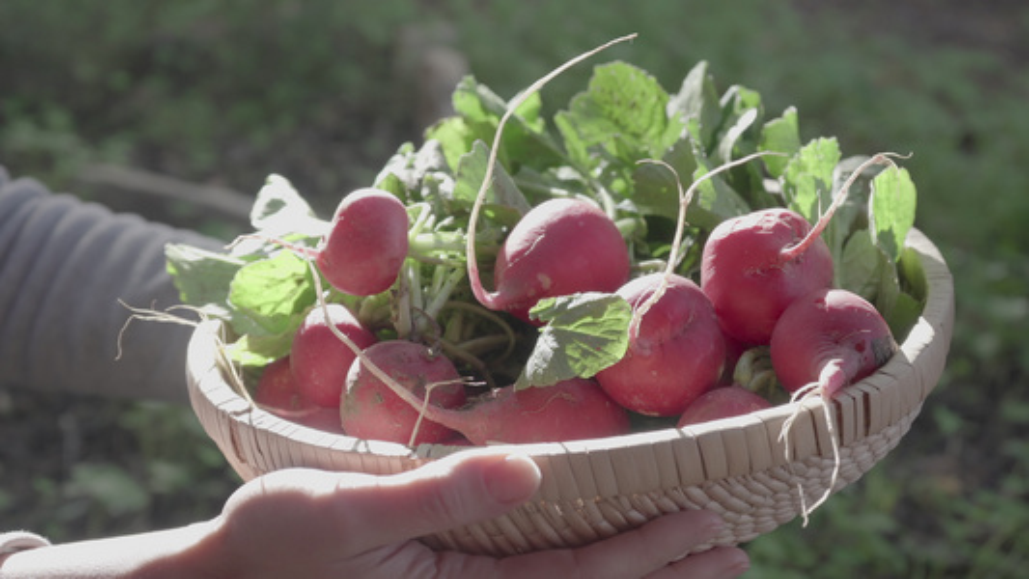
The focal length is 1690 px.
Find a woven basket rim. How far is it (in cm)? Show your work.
Pixel: (680, 444)
Endpoints: (217, 439), (935, 381)
Span in the image = √((935 − 217)² + (439 − 381)²) = 720 px
True span ≈ 23.6 cm
Distance from the camera = focal length × true span ÷ span in the image = 1690 × 23.6 ÷ 720 = 55.4 cm
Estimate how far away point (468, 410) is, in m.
0.576
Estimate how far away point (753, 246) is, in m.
0.584
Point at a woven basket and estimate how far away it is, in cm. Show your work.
Pixel: (628, 462)
Endpoints: (234, 468), (912, 421)
Span in the image = √((912 − 234)² + (468 − 421)²) = 680 px
True span ≈ 21.8 cm
Distance from the camera = focal length × true span ÷ span in the image = 1690 × 21.8 ÷ 680 = 54.2 cm
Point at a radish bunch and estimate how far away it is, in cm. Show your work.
Pixel: (568, 273)
Endpoints: (192, 302), (904, 232)
Span in the image = √((904 − 192)² + (302 − 232)²) = 715 px
True span ≈ 25.7 cm
Distance from the camera = focal length × true span ÷ span in the image = 1690 × 25.7 ÷ 715 = 60.7 cm
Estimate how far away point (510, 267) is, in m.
0.598
